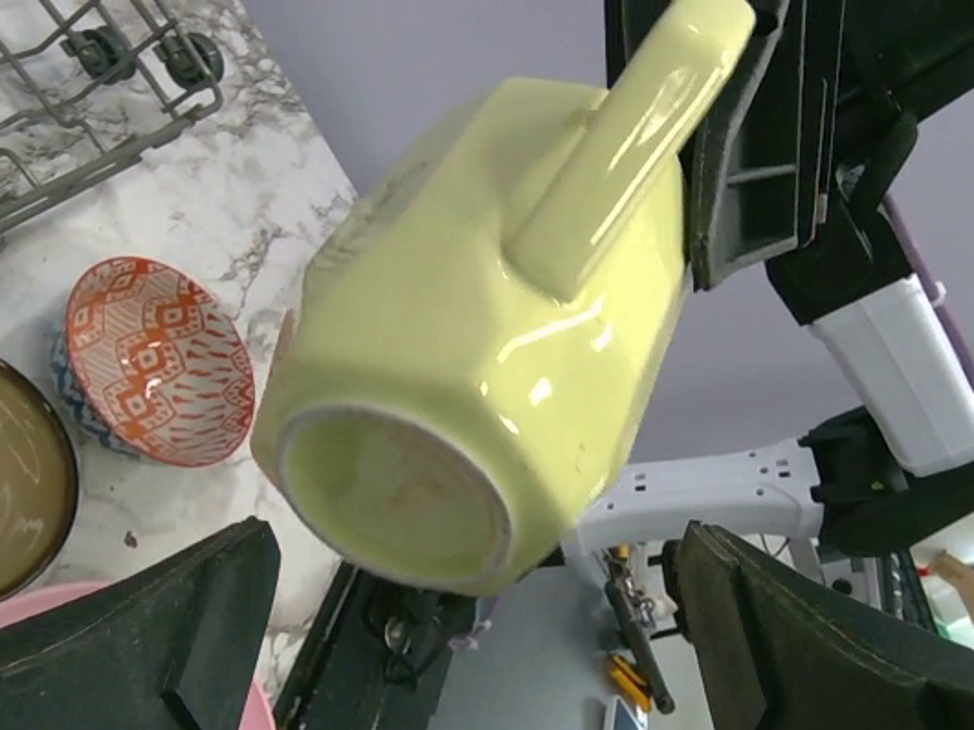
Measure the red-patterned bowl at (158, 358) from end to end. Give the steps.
True span ≈ 10.4 cm
Endpoints: (141, 452), (179, 272)
Apparent span = √((179 − 141)² + (452 − 272)²) = 184 px
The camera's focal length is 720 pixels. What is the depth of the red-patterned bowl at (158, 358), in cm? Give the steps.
Depth = focal length × true span / apparent span = 720 × 10.4 / 184 = 40.7 cm
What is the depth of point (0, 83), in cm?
40.1
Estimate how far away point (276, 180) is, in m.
0.608
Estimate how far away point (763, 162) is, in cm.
21.8
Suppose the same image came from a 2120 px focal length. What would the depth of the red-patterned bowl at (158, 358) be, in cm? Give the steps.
Depth = focal length × true span / apparent span = 2120 × 10.4 / 184 = 119.8 cm
